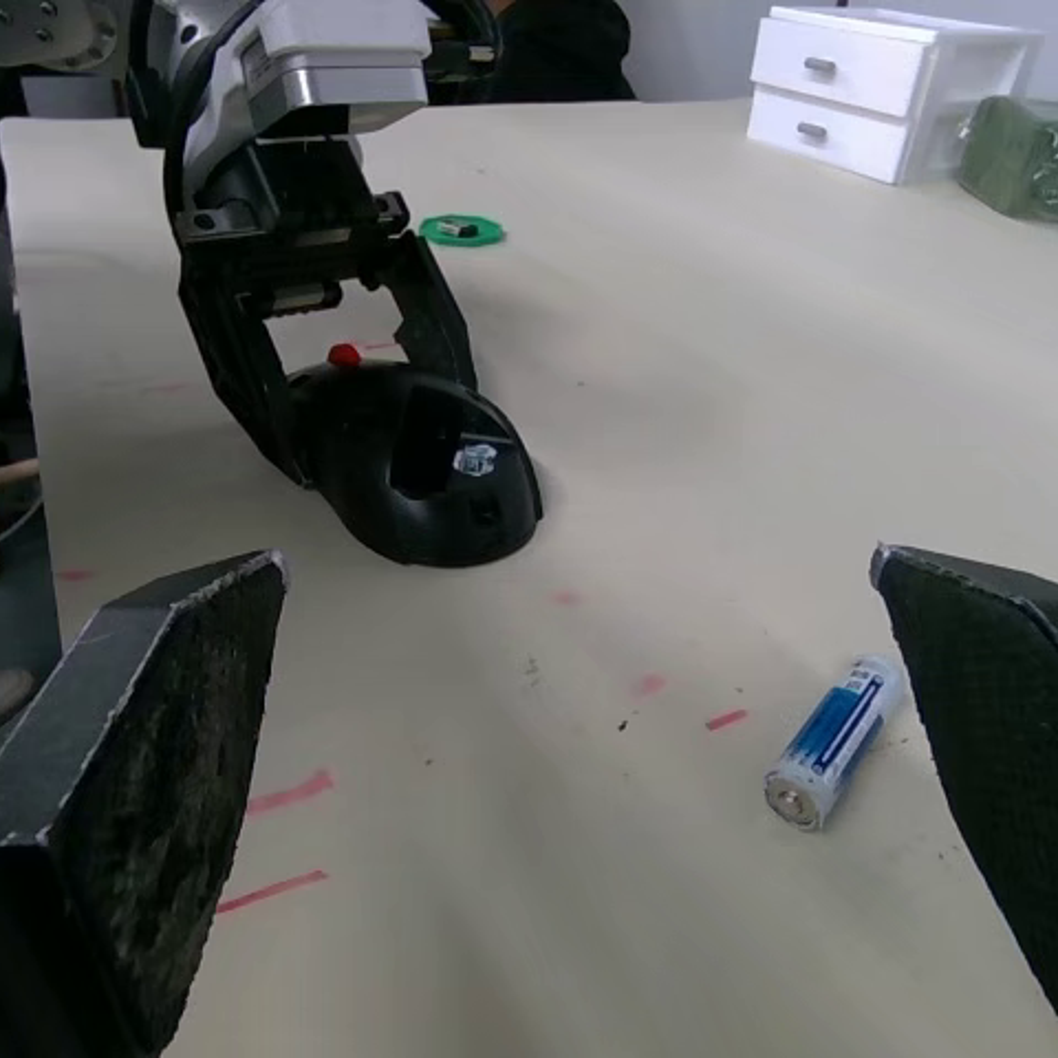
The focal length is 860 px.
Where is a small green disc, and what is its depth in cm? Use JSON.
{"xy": [490, 232], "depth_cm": 49.1}
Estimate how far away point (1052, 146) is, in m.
0.57
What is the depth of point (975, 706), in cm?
8.2
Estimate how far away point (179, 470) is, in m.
0.28
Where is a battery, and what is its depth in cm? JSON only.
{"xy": [803, 783], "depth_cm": 17.1}
